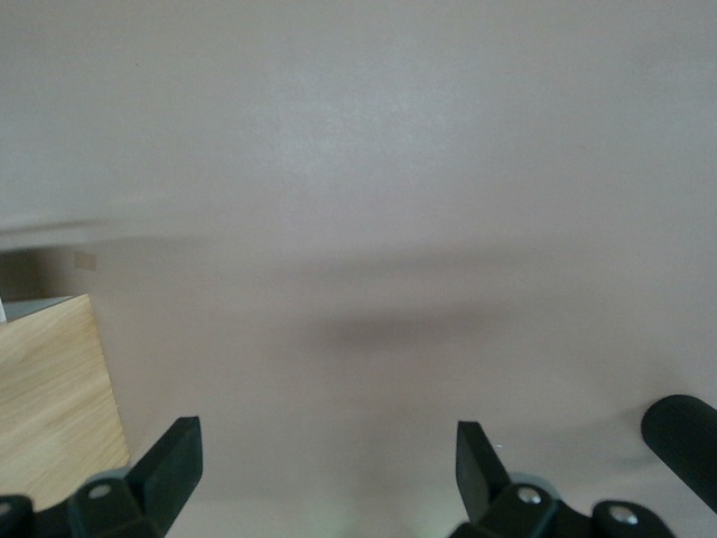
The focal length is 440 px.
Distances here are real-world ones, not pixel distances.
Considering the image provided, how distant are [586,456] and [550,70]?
0.517 meters

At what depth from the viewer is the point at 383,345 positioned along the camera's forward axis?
58.3 cm

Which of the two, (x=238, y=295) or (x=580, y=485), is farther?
(x=580, y=485)

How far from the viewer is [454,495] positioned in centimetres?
62.6

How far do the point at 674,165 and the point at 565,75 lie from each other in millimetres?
175

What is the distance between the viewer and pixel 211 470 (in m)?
0.632

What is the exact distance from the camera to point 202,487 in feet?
2.095

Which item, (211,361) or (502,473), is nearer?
(502,473)

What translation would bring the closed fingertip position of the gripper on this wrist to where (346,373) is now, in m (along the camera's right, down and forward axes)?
(-0.009, 0.081, 0.430)

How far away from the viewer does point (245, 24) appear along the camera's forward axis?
510 mm

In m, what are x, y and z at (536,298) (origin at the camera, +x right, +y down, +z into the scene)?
(0.227, 0.036, 0.563)

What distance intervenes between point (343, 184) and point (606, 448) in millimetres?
515

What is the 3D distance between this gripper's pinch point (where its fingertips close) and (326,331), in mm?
421

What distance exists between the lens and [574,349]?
574 mm

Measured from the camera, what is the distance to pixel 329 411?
0.606 metres

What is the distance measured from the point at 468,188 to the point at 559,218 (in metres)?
0.120

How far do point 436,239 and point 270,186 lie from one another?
0.220 meters

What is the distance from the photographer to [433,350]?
582mm

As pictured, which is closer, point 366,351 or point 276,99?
point 276,99

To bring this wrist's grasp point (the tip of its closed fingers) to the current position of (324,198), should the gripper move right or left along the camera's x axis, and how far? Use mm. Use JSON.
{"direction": "left", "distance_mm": 36}

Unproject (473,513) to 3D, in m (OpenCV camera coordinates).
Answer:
(0.034, 0.074, 0.132)

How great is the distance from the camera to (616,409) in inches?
23.20

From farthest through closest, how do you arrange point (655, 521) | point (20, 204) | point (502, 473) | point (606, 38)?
point (20, 204)
point (606, 38)
point (502, 473)
point (655, 521)

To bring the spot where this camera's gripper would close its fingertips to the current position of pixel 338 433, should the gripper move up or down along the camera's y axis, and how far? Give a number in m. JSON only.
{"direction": "down", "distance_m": 0.170}

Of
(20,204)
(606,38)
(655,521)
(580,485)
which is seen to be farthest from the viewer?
(580,485)

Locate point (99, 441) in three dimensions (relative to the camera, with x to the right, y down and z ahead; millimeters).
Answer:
(-351, 228, 575)

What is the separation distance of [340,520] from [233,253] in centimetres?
42.3
